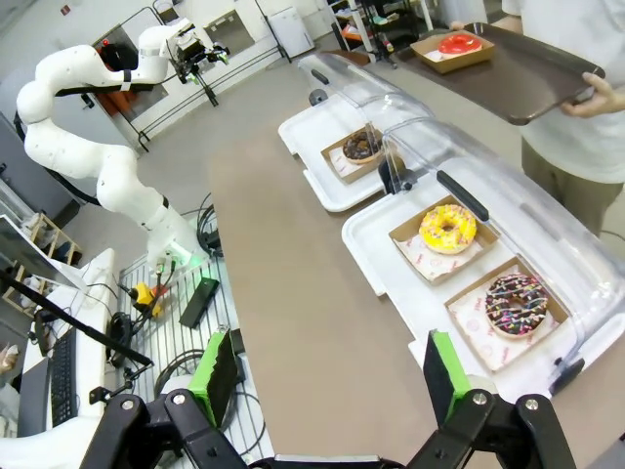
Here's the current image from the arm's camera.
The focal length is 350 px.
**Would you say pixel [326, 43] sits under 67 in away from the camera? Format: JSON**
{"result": false}

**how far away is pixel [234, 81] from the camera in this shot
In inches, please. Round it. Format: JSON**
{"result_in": 160}

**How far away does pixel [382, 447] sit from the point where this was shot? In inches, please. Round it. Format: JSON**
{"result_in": 17}

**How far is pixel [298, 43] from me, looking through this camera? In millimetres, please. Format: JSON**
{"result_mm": 3799}

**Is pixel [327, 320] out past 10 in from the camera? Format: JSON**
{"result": true}

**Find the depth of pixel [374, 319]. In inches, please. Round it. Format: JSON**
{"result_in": 22}

